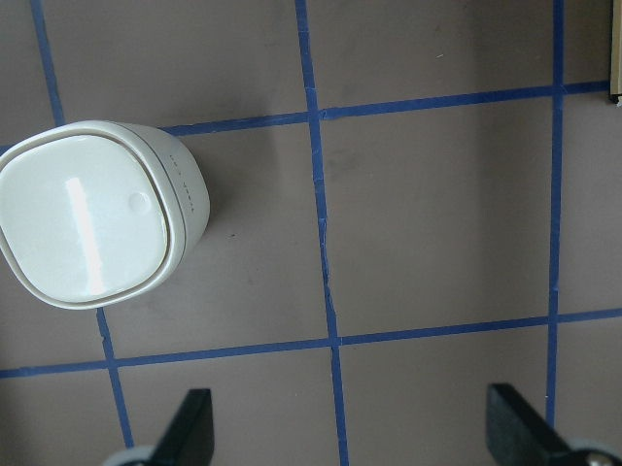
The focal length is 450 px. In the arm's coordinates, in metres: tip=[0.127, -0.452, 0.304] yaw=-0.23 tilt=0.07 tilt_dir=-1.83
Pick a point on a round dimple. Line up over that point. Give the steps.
Round dimple: at (142, 201)
Spot straight below the gripper: (326, 240)
Error right in the image ≈ -0.131 m
Error up in the image ≈ 0.057 m
Image right, in the arm's axes = (cos(yaw), sin(yaw)) = (cos(-0.23), sin(-0.23)) = (0.974, -0.228)
Image up, in the arm's axes = (-sin(yaw), cos(yaw)) = (0.228, 0.974)
Move = error right · image right + error up · image up = -0.131 · (0.974, -0.228) + 0.057 · (0.228, 0.974) = (-0.115, 0.085) m
Target = tip + move = (0.127, -0.452) + (-0.115, 0.085) = (0.012, -0.367) m
Distance to move = √((-0.115)² + 0.085²) = 0.143 m
Lined up before moving (within 0.02 m)? 0.143 ≥ 0.02, so no
